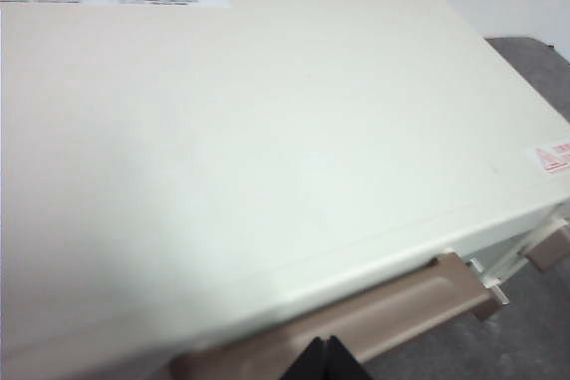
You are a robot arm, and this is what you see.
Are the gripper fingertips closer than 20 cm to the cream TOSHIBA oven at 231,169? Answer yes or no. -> Yes.
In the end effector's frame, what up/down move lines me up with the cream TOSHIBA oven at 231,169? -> Up 3.4 cm.
